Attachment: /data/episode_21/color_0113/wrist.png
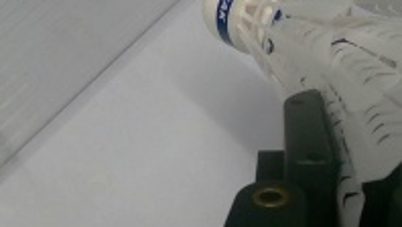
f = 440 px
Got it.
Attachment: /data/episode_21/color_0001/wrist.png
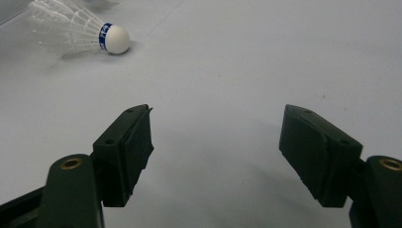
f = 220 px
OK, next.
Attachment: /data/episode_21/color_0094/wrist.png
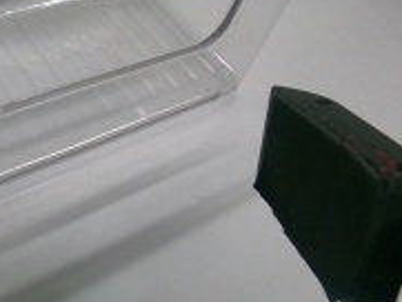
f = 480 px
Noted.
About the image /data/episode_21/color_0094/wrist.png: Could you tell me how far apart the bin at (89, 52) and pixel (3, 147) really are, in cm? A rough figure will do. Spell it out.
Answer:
six centimetres
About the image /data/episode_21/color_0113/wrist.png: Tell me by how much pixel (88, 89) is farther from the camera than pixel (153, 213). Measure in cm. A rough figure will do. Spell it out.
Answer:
four centimetres
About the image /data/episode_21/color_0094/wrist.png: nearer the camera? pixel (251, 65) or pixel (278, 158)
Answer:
pixel (278, 158)
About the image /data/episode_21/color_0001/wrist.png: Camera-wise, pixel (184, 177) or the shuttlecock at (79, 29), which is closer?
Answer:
pixel (184, 177)
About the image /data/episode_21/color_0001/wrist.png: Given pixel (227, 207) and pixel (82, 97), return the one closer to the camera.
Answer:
pixel (227, 207)
